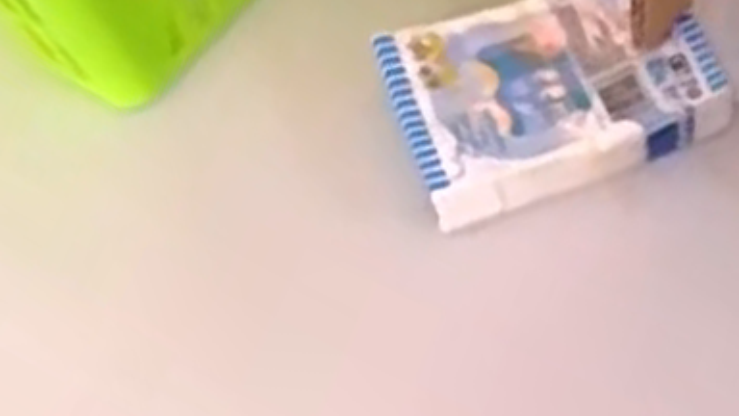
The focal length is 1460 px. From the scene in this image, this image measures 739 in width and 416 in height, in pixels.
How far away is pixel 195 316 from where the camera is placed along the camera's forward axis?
62.7 centimetres

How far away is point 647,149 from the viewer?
48.2 centimetres

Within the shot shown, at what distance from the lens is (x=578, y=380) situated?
1.809 feet

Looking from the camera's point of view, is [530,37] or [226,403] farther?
[226,403]

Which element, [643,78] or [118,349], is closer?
[643,78]

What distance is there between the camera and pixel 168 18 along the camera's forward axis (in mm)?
521

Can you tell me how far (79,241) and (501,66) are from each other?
23.8 centimetres

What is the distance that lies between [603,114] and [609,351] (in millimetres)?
105

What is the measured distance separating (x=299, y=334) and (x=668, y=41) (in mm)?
207

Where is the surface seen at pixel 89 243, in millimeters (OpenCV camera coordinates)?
(-119, 16, 650)

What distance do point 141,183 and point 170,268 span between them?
1.49 inches

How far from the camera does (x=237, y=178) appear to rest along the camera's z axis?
0.593 metres

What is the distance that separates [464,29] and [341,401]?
175 millimetres

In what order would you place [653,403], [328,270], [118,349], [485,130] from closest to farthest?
[485,130] < [653,403] < [328,270] < [118,349]

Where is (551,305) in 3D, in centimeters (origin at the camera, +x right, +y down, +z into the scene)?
(6.9, 3.7, 55.2)

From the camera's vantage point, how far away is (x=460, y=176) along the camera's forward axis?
0.473 meters

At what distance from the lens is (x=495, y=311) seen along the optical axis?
1.854 ft

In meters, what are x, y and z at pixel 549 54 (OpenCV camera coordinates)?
(0.061, -0.052, 0.496)

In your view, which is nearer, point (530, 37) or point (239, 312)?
point (530, 37)

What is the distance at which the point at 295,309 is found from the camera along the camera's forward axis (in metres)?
0.603

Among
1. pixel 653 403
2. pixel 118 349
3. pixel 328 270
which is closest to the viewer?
pixel 653 403

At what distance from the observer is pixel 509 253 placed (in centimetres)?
55.8

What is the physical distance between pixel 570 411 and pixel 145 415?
0.631 ft
